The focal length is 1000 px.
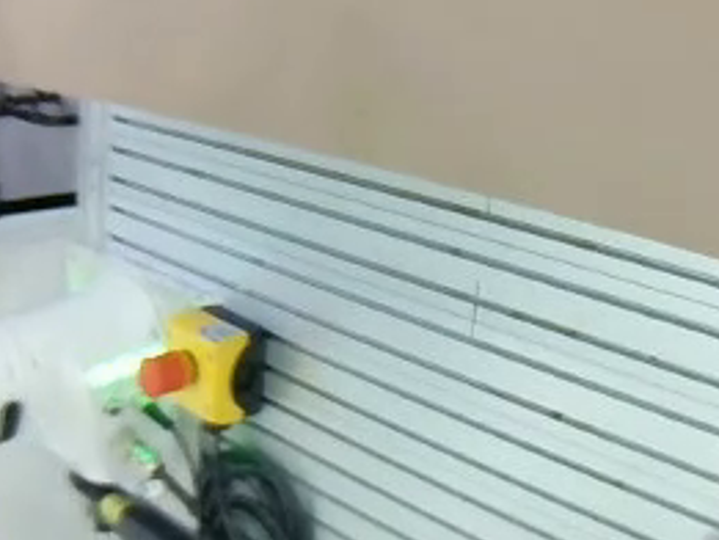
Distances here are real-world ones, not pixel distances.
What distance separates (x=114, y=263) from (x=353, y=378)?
0.342 metres

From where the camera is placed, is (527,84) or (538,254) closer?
(527,84)

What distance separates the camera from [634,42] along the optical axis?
16.63 inches

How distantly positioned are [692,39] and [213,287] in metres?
0.580

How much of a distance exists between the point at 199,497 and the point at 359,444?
0.196m

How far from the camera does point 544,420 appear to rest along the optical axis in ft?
2.176

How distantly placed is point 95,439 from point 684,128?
676 millimetres

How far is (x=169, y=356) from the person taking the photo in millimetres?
825

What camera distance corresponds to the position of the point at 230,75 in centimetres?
61.7

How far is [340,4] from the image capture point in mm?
543

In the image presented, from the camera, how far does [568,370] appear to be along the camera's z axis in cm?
64.2

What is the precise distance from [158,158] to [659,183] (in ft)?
1.980

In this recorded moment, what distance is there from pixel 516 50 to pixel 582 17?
4.0 centimetres

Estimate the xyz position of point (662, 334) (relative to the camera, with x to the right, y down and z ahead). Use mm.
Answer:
(184, 39, 588)

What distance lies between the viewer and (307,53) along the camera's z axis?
567 millimetres

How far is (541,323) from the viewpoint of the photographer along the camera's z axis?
653 mm

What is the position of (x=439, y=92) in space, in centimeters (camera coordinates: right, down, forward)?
(3.9, -9.1, 50.4)

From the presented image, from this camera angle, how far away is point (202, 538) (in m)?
0.927

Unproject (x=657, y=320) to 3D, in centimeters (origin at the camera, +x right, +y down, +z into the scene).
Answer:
(18.1, 3.1, 58.9)
